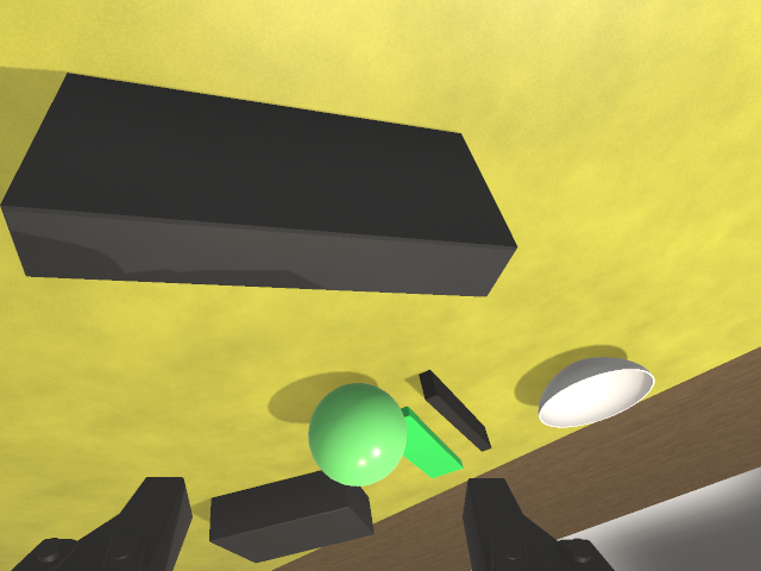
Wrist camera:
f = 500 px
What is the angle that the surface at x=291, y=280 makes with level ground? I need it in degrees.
0 deg.
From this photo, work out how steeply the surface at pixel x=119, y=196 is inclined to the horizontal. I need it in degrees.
90 deg.
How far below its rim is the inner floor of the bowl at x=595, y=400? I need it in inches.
0.8 inches.
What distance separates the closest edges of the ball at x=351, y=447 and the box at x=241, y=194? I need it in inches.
5.5 inches.
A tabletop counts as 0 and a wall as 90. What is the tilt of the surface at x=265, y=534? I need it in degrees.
1 deg.
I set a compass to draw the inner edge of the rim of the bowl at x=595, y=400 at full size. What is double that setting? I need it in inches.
3.1 inches.
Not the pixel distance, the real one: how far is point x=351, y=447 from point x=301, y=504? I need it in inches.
6.4 inches.
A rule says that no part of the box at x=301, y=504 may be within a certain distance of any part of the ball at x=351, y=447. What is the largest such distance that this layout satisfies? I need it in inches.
3.7 inches.
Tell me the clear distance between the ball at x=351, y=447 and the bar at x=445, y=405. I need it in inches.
0.7 inches.
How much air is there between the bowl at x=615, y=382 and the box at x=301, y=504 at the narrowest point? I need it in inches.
6.5 inches.
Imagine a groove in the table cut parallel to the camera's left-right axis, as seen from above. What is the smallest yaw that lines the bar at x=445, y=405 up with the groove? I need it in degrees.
63 deg.
